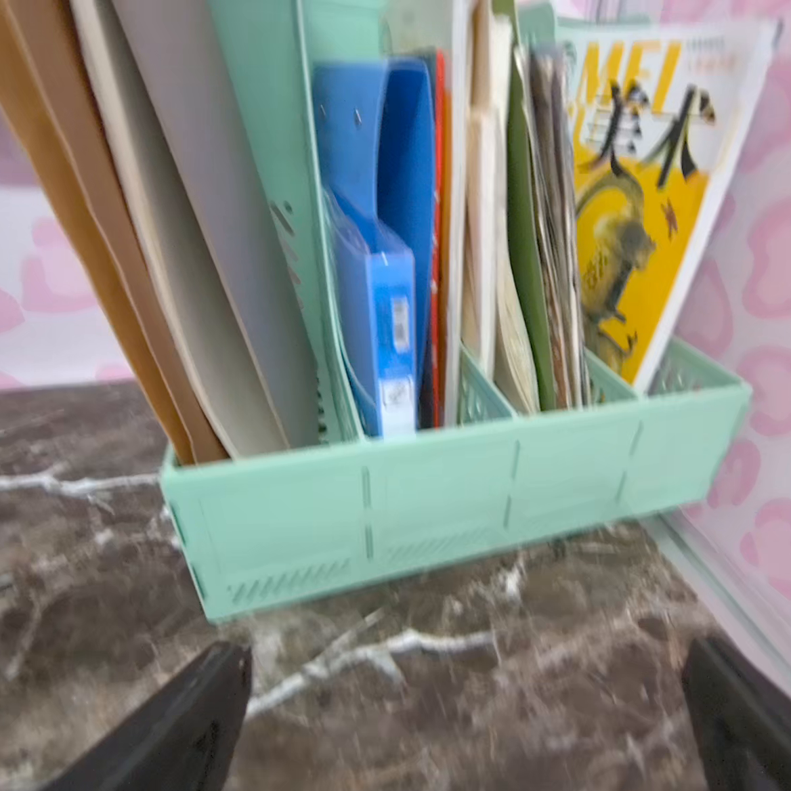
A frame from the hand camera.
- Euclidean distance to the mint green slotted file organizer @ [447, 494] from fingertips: 0.15 m
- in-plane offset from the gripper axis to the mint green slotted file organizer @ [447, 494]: 0.01 m to the left, then 0.06 m down
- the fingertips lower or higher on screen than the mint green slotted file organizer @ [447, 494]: lower
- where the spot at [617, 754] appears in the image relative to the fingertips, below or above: below
